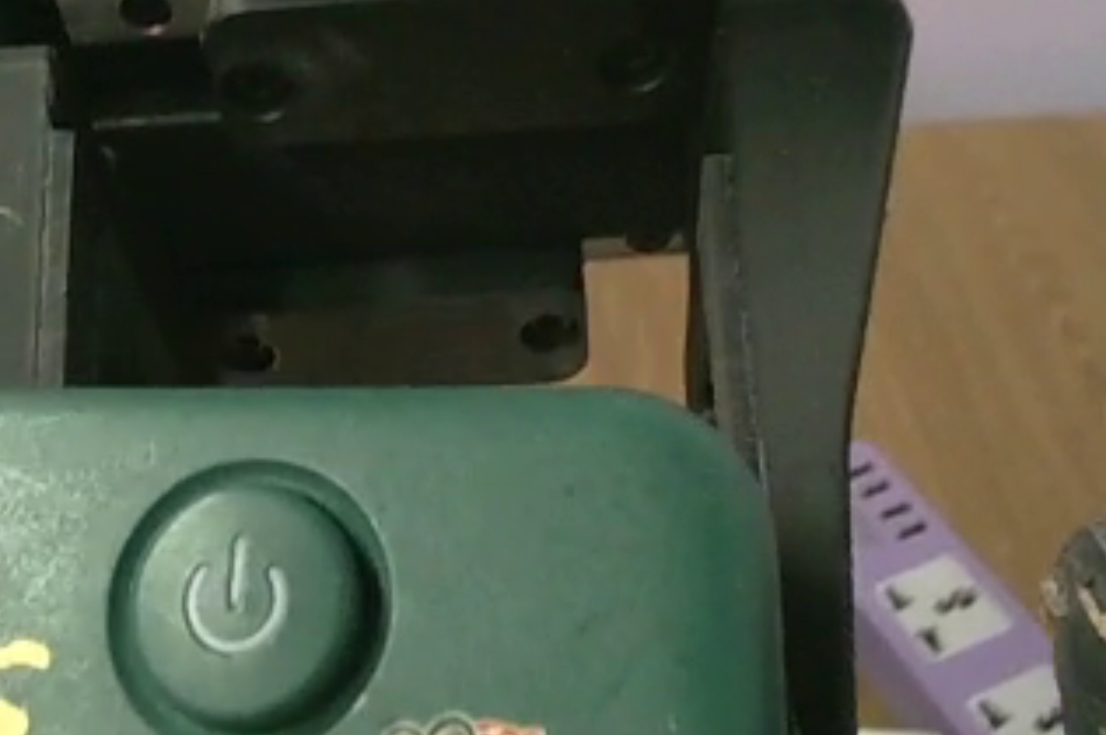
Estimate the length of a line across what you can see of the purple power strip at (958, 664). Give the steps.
Physical size ≈ 5.7 cm
Opposite edges: (896, 711), (1028, 613)
Apparent size = √((1028 - 896)² + (711 - 613)²) = 164 px
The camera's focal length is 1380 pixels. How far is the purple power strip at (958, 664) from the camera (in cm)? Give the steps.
Depth = focal length · physical size / apparent size = 1380 · 5.7 / 164 = 48.0 cm
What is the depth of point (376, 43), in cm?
14.4
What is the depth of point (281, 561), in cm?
7.3
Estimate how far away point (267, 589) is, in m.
0.073
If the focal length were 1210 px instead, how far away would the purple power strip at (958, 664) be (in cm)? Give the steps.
Depth = focal length · physical size / apparent size = 1210 · 5.7 / 164 = 42.1 cm
